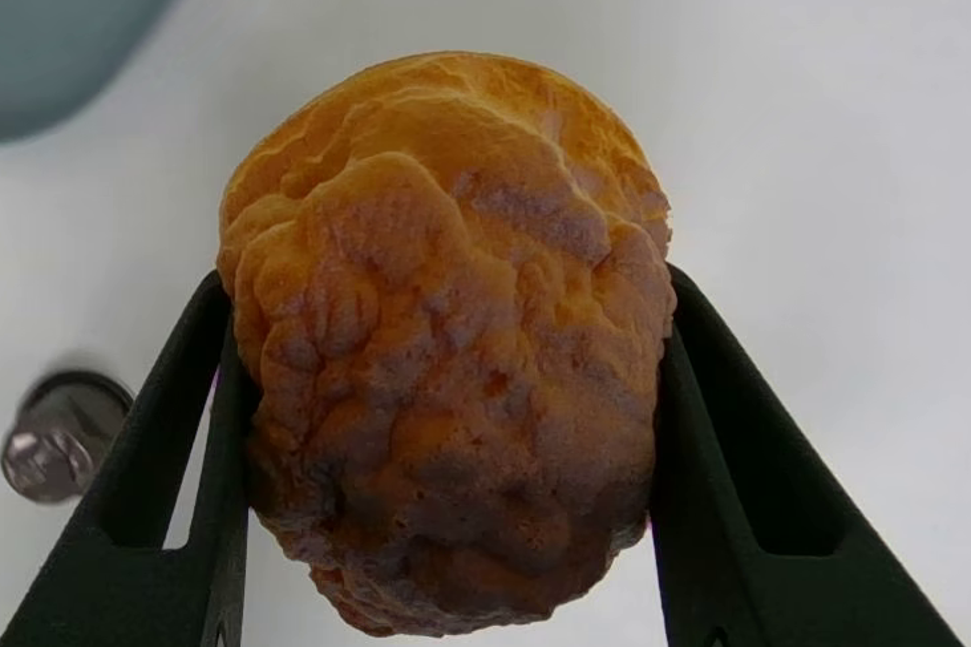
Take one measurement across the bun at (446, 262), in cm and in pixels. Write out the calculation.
Physical size ≈ 7.4 cm
Opposite edges: (417, 55), (497, 624)
Apparent size = √((497 − 417)² + (624 − 55)²) = 575 px
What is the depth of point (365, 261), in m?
0.096
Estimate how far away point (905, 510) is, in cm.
23.4
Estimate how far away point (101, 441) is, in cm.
21.3
